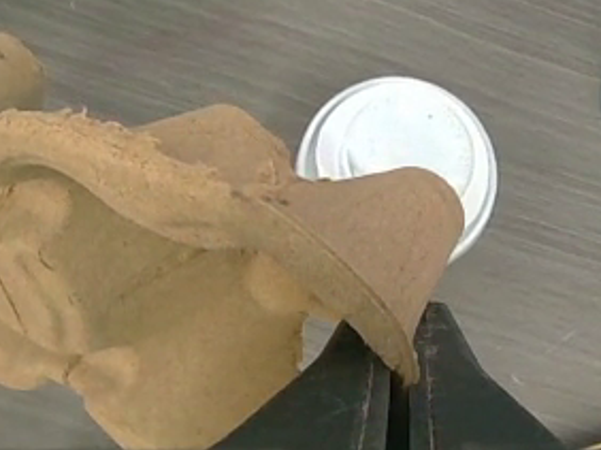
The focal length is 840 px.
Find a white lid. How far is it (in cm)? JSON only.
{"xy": [399, 146], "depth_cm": 36.7}
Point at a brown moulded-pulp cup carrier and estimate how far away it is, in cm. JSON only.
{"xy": [116, 252], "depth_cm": 15.8}
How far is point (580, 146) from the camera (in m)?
0.491
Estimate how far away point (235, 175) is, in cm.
11.5
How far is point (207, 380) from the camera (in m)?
0.178
